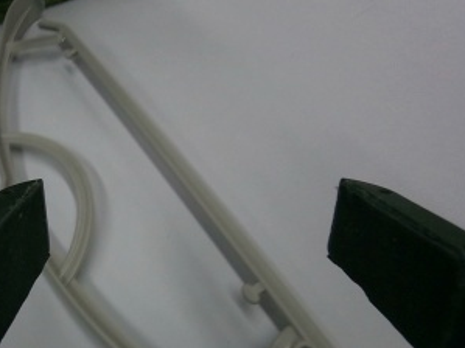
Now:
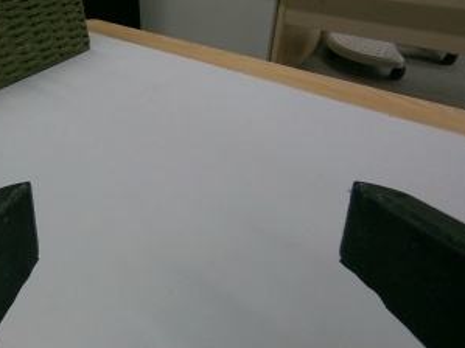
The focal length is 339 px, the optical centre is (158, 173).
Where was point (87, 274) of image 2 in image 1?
[288, 229]
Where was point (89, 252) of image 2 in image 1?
[289, 202]
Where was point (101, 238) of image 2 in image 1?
[304, 187]
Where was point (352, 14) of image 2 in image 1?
out of view
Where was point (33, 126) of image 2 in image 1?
[209, 22]
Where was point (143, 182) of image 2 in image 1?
[359, 126]
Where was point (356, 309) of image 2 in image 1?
out of view
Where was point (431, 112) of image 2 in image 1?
out of view
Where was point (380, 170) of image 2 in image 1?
out of view
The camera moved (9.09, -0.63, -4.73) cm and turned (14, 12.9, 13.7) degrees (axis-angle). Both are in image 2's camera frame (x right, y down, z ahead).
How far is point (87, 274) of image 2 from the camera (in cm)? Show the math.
Same point in image 1: (288, 229)
Lens distortion: small
With the camera's turn undone = (288, 229) rotated by (-14, -12.9, -13.7) degrees = (231, 288)
Disparity in x = 231 - 87 = 144 px
Pixels from centre = 231 - 158 = 73 px
Depth = (focal length · move right - pixels from centre · move ahead) / disparity = (339 · 9.09 - 73 · (-4.73)) / 144 = (3081.51 - (-345.29)) / 144 = 3426.8 / 144 = 23.8 cm
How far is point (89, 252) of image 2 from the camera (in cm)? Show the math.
Same point in image 1: (289, 202)
Lens distortion: small
With the camera's turn undone = (289, 202) rotated by (-14, -12.9, -13.7) degrees = (224, 261)
Disparity in x = 224 - 89 = 135 px
Pixels from centre = 224 - 158 = 66 px
Depth = (focal length · move right - pixels from centre · move ahead) / disparity = (339 · 9.09 - 66 · (-4.73)) / 135 = (3081.51 - (-312.18)) / 135 = 3393.69 / 135 = 25.1 cm
